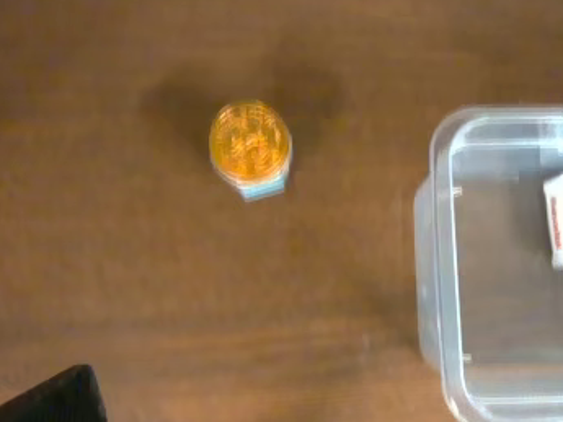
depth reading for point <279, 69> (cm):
32.6
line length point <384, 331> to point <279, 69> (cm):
16.9
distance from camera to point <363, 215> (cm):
31.0
